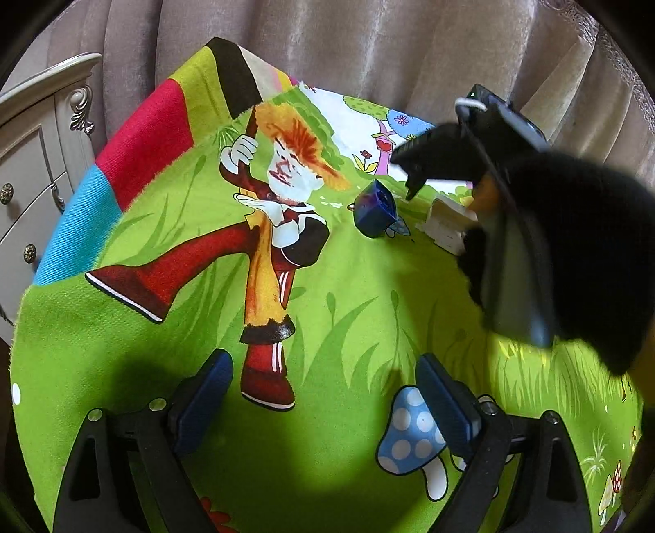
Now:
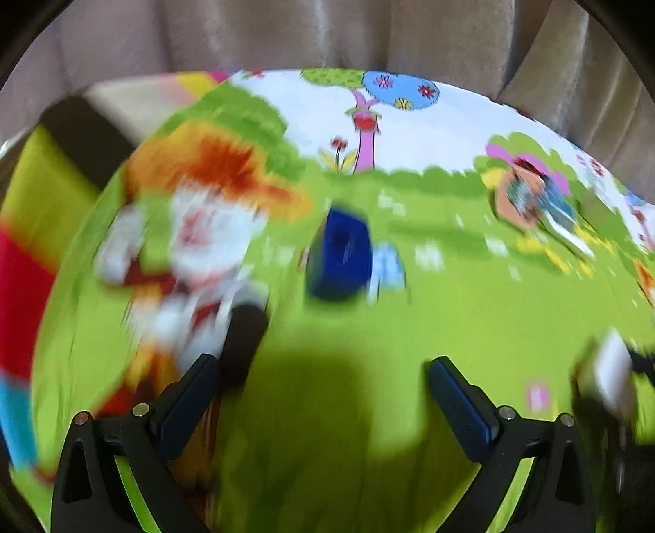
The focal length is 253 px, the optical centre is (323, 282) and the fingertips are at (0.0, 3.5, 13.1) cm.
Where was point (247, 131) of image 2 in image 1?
[312, 126]
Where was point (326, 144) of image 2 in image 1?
[357, 152]
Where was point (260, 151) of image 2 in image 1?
[319, 142]
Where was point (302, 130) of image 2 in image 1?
[341, 139]
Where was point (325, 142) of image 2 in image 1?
[357, 151]
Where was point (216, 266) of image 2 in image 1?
[291, 198]
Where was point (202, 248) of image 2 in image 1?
[285, 183]
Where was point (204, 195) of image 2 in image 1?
[288, 153]
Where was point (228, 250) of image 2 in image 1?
[299, 192]
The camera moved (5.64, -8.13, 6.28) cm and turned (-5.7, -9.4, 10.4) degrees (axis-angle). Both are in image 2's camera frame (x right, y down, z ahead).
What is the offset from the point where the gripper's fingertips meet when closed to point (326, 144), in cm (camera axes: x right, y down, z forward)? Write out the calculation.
Same point in image 1: (357, 152)
Lens distortion: noticeable, but triangulation still works here
With the camera's turn undone = (357, 152) rotated by (5.7, 9.4, -10.4) degrees = (375, 105)
Shift in x = 375 - 326 = 49 px
Pixels from centre = 375 - 323 = 52 px
Depth = (focal length · move right - pixels from centre · move ahead) / shift = (253 · 5.64 - 52 · 6.28) / 49 = (1426.92 - 326.56) / 49 = 1100.36 / 49 = 22.5 cm
Right of the camera ≈ 0.3 cm
Down from the camera ≈ -13.7 cm
From the fingertips = (right, down, depth) - fingertips = (0.3, -13.7, 22.5) - (0.0, 3.5, 13.1) = (0.3, -17.2, 9.4) cm
Between the fingers? no
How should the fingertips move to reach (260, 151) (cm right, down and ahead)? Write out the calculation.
Same point in image 1: (319, 142)
Lens distortion: noticeable, but triangulation still works here
With the camera's turn undone = (319, 142) rotated by (5.7, 9.4, -10.4) degrees = (332, 106)
Shift in x = 332 - 260 = 72 px
Pixels from centre = 332 - 323 = 9 px
Depth = (focal length · move right - pixels from centre · move ahead) / shift = (253 · 5.64 - 9 · 6.28) / 72 = (1426.92 - 56.52) / 72 = 1370.4 / 72 = 19.0 cm
Right of the camera ≈ -5.4 cm
Down from the camera ≈ -11.1 cm
From the fingertips = (right, down, depth) - fingertips = (-5.4, -11.1, 19.0) - (0.0, 3.5, 13.1) = (-5.4, -14.6, 5.9) cm
Between the fingers? no
